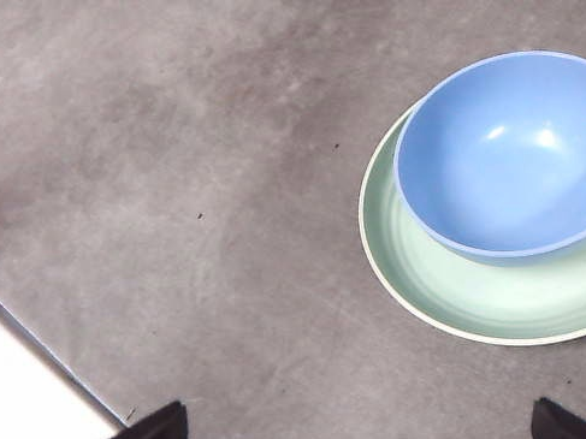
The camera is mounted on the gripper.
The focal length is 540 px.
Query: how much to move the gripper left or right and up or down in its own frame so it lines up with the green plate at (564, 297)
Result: 4.7 inches right; 1.9 inches down
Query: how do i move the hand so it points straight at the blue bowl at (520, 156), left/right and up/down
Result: 4.2 inches right; 0.9 inches up
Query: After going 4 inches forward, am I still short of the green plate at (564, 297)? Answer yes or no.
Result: yes
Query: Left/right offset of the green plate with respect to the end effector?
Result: 4.7 inches right
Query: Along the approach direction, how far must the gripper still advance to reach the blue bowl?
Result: 10.5 inches
